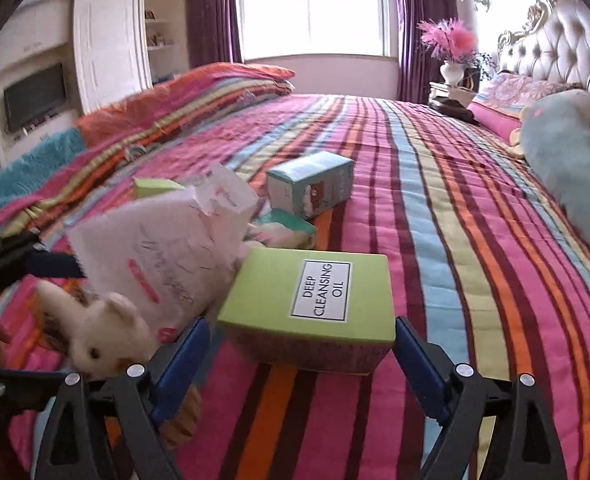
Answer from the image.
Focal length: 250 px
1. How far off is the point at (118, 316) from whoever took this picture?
roughly 8.4 centimetres
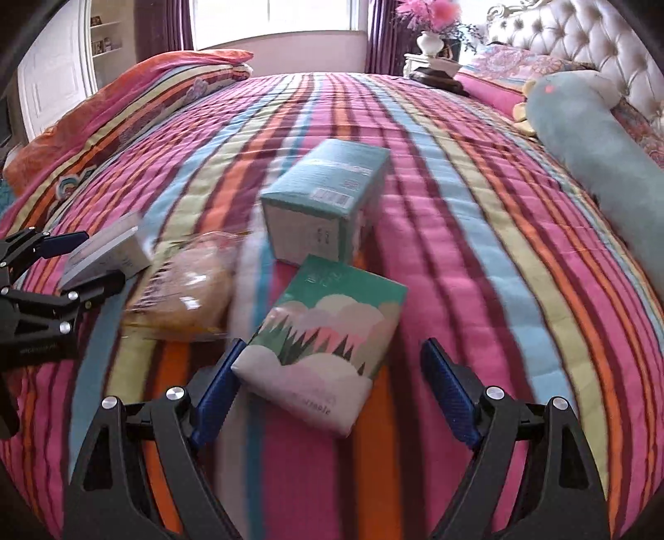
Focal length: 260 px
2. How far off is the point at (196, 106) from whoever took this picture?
roughly 50.1 centimetres
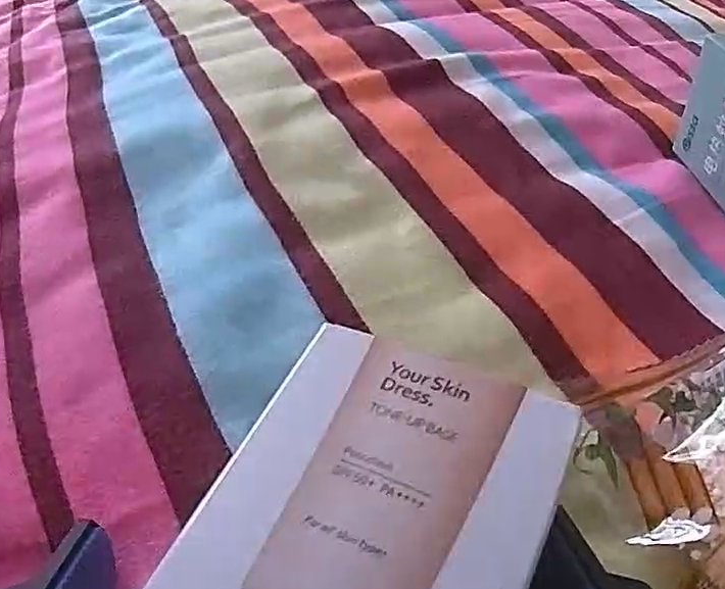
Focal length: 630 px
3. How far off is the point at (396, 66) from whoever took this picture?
roughly 22.5 centimetres
